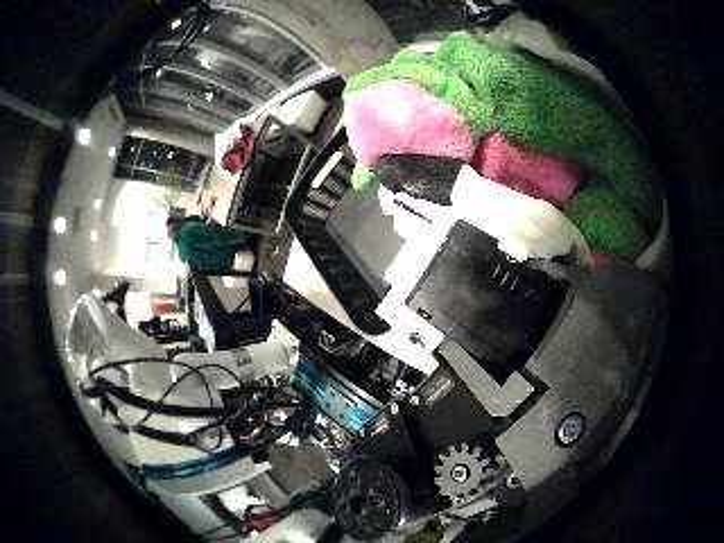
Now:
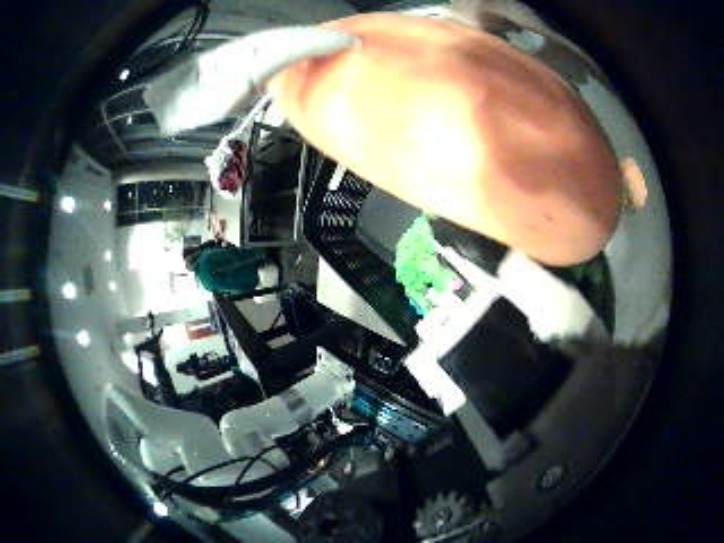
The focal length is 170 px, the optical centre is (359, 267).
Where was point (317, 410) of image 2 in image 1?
[262, 374]
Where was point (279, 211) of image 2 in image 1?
[268, 202]
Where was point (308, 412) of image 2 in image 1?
[253, 373]
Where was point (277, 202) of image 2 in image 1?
[268, 193]
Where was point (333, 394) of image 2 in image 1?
[279, 361]
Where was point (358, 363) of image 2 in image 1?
[305, 336]
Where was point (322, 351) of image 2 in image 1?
[277, 324]
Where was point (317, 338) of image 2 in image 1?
[276, 319]
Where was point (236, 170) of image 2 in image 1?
[240, 154]
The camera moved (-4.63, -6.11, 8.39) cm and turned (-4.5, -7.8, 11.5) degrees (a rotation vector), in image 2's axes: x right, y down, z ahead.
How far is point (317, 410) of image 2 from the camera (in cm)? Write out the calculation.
Match in image 1: (262, 374)
Lens distortion: too large to triangulate
Depth ≈ 33.2 cm
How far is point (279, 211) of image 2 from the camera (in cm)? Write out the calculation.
Match in image 1: (268, 202)
Lens distortion: too large to triangulate
Depth ≈ 181.5 cm
